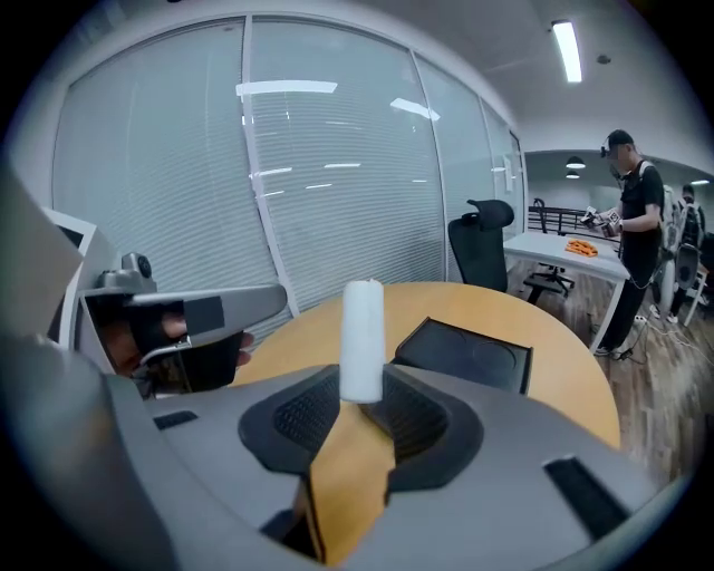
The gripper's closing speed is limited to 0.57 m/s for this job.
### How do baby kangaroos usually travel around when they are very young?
They are carried in their mother's pouch.

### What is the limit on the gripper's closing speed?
0.57 m/s

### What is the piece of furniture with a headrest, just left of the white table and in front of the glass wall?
A black office chair

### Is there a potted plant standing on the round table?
No, there is no potted plant on the round table.

### How far into the scene is the cylinder at (x=363, y=335), counting from the camera, in cm? Round it. Say it as you would aloud.
Twelve centimetres

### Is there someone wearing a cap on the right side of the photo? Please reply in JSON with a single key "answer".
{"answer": "yes"}

### Measure the cylinder at (x=363, y=335) to pixel (x=433, y=276), straight line. Answer in cm. Round it. Say it as you would aloud.
One hundred nineteen centimetres

